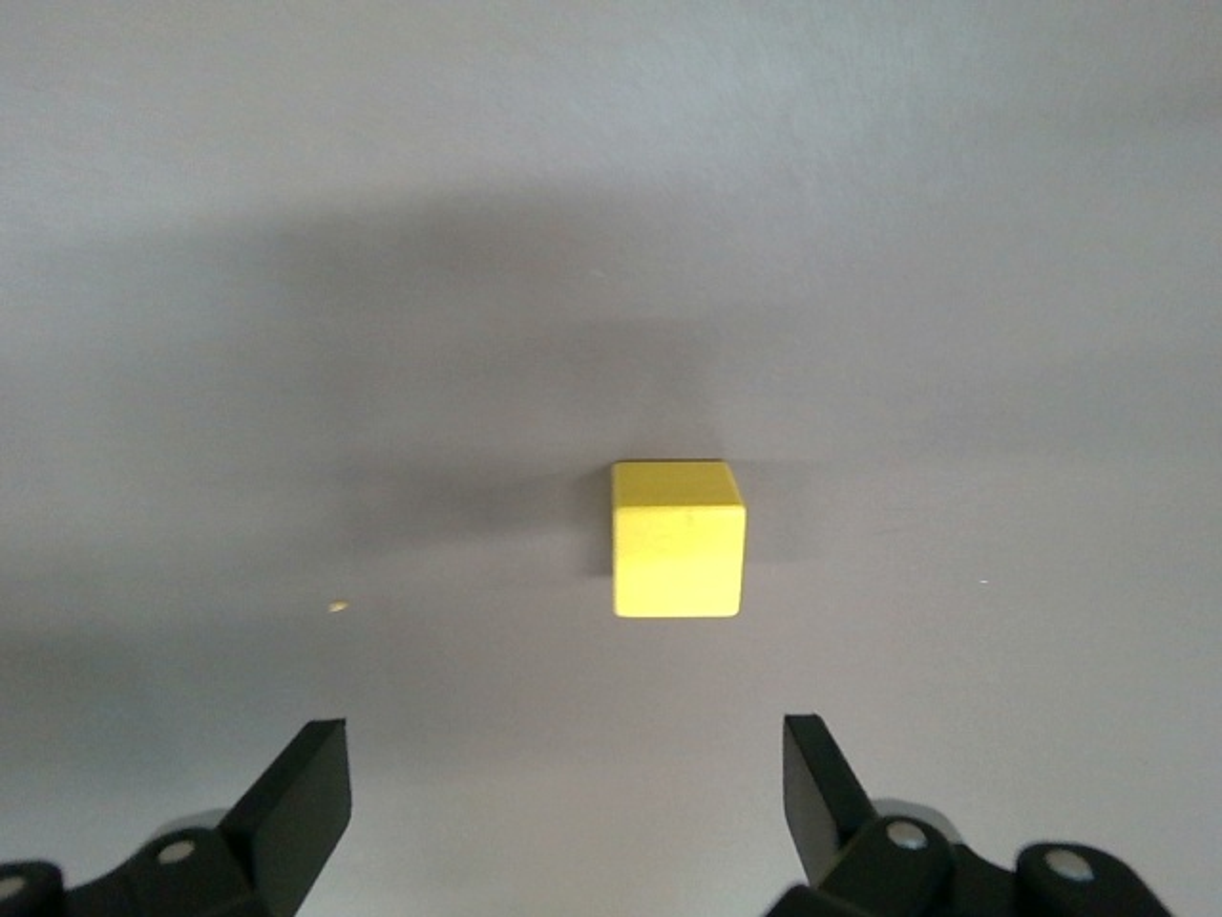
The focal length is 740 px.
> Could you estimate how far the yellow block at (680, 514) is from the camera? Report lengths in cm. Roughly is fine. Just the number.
28
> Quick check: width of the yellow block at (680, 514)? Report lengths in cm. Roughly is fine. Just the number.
5
